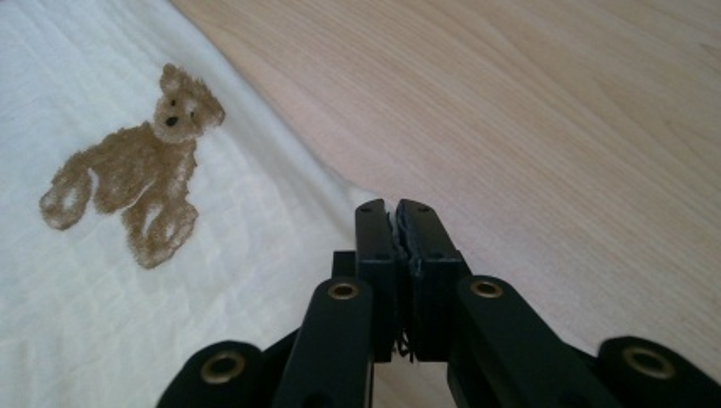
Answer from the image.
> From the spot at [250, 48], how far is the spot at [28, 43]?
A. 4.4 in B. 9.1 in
A
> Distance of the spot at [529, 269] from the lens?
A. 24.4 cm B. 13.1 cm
B
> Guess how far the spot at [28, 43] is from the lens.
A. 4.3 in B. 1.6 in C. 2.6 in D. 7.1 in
D
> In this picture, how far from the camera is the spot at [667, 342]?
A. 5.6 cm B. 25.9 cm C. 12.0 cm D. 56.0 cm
C
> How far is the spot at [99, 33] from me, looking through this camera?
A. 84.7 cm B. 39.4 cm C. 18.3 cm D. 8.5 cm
C
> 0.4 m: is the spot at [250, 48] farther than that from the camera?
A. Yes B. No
B
